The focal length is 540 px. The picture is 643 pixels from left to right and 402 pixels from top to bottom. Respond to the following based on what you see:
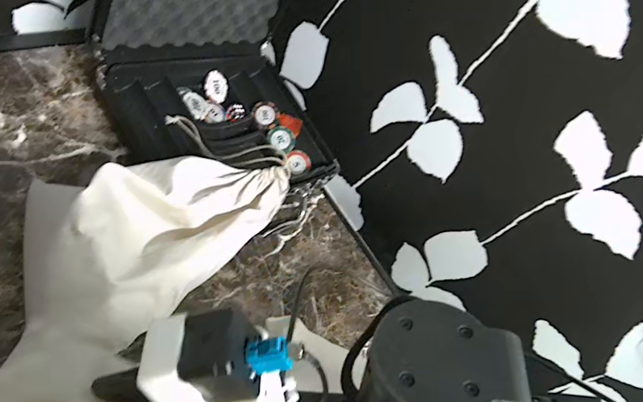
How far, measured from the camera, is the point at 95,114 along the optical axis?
0.612 metres

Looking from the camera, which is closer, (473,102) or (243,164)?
(243,164)

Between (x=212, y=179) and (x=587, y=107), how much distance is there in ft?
1.488

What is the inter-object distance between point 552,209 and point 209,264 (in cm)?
47.0

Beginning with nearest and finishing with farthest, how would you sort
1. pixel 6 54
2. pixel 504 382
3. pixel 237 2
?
pixel 504 382 → pixel 6 54 → pixel 237 2

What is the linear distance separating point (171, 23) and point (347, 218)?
0.382m

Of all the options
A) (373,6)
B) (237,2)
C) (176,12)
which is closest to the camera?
(176,12)

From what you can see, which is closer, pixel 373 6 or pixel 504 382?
pixel 504 382

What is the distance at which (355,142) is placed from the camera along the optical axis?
2.827 ft

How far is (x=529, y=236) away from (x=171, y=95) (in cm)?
50.2

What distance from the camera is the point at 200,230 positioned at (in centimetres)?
49.4

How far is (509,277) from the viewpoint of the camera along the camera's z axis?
2.577 ft

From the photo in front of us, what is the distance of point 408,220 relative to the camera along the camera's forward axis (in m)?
0.849

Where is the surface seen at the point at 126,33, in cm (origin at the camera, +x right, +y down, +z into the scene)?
(-22.7, -17.9, 62.5)

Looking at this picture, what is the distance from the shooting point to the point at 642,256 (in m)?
0.694

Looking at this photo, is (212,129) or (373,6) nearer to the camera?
(212,129)

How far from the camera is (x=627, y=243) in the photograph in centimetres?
70.0

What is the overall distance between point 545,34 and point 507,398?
55.8cm

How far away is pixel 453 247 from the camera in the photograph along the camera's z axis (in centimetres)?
82.0

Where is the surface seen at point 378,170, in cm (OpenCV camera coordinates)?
(8.2, -4.1, 85.5)

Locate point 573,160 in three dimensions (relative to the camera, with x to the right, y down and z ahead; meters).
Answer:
(0.305, -0.043, 0.707)

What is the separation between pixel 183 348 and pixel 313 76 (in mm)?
692

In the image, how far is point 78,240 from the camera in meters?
0.409
